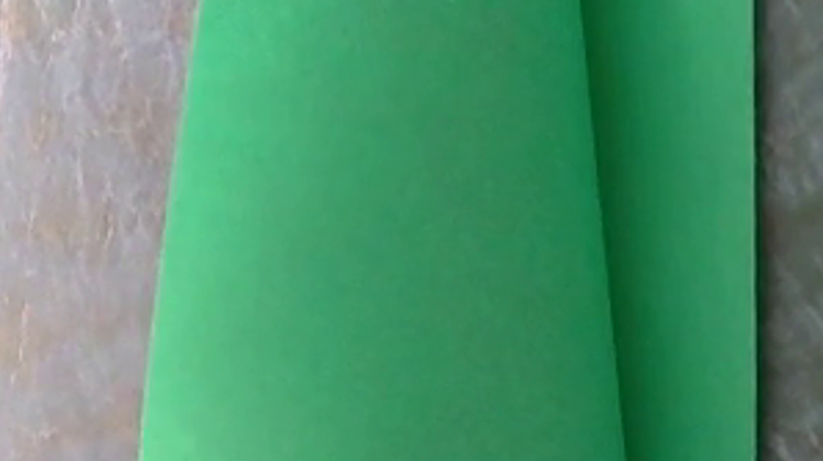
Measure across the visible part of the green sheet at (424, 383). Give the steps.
Real span ≈ 5.5 cm
Edges: (147, 383), (749, 383)
Apparent span = 749 - 147 = 602 px
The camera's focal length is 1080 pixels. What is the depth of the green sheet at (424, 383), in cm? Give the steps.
Distance from the camera = focal length · real span / apparent span = 1080 · 5.5 / 602 = 9.9 cm
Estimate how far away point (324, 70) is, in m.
0.090
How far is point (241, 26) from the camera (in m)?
0.090
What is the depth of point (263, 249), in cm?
9.3
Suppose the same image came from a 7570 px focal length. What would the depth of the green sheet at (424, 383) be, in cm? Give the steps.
Distance from the camera = focal length · real span / apparent span = 7570 · 5.5 / 602 = 69.2 cm
